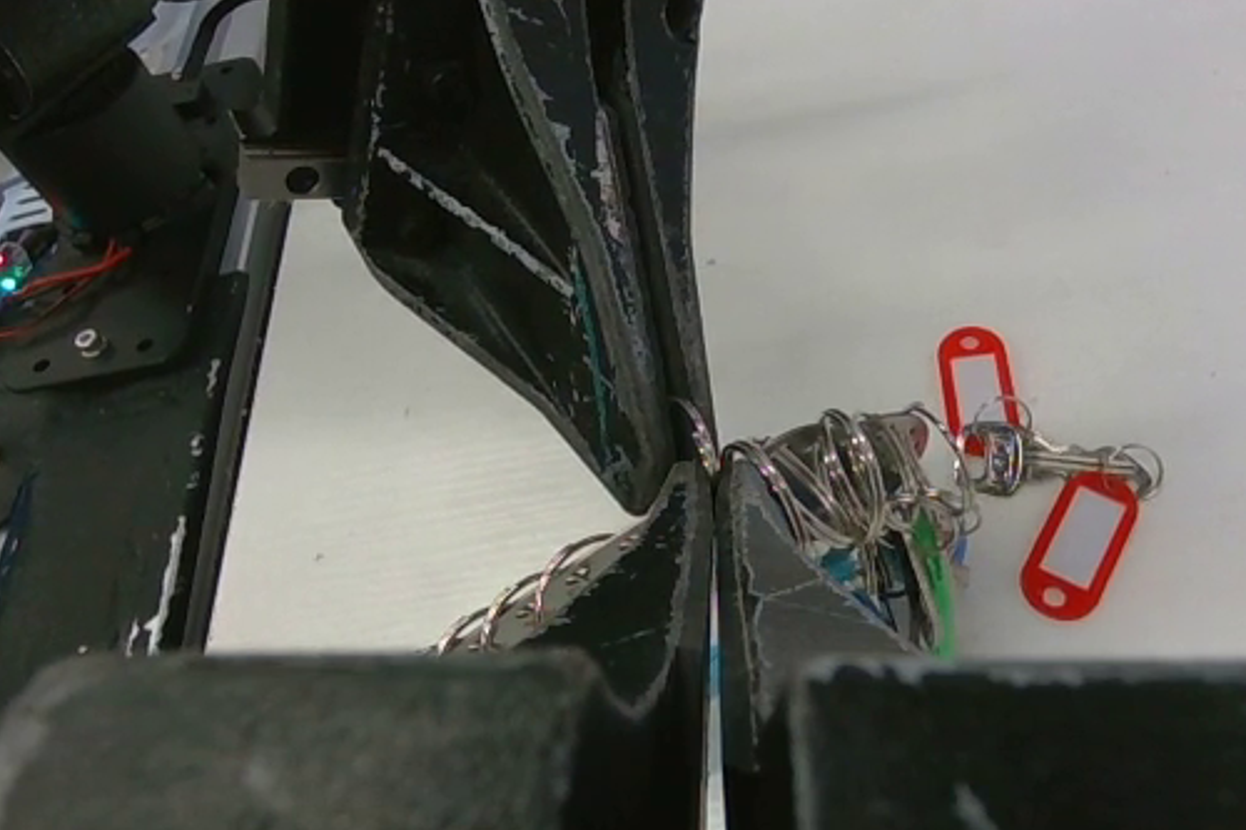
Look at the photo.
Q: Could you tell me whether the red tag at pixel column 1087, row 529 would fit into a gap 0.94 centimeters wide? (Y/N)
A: N
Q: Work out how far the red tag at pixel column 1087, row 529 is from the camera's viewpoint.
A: From where the picture was taken, the red tag at pixel column 1087, row 529 is about 27.8 centimeters away.
